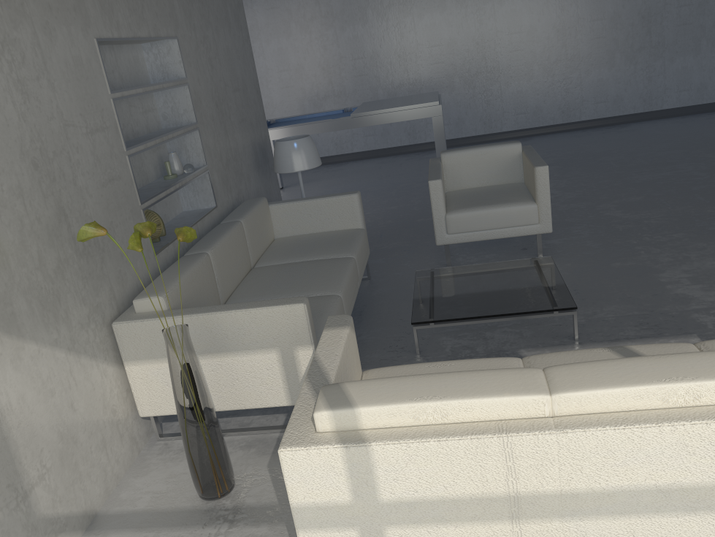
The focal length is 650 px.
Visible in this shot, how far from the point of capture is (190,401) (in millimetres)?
2245

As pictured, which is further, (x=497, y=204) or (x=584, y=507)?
(x=497, y=204)

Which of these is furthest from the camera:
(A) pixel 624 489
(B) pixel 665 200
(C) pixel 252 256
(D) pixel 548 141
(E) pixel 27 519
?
(D) pixel 548 141

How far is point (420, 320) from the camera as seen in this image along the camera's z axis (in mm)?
3114

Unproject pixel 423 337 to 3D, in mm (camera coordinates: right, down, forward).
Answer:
(342, 357, 3372)

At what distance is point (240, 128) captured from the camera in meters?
4.55

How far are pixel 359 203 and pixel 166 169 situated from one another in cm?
120

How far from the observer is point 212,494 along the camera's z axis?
235cm

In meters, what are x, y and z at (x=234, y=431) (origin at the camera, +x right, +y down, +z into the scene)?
(-0.53, 0.69, 2.76)

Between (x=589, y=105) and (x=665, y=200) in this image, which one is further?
(x=589, y=105)

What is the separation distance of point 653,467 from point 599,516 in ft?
0.58

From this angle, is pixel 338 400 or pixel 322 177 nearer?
pixel 338 400

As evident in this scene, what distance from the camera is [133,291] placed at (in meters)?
2.84

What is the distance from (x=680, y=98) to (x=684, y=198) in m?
3.92

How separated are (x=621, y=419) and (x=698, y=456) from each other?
181 millimetres

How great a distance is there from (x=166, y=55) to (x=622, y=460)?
3206 millimetres

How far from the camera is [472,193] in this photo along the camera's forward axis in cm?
449

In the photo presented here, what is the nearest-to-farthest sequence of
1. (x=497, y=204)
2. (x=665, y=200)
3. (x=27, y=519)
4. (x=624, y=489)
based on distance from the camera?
(x=624, y=489), (x=27, y=519), (x=497, y=204), (x=665, y=200)

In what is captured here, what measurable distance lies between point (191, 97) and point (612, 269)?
2655 mm

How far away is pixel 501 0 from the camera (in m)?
8.00

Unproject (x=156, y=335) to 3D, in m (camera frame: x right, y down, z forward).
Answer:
(-0.80, 0.27, 2.57)

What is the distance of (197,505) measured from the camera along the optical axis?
235 cm

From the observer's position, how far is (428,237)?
502 cm
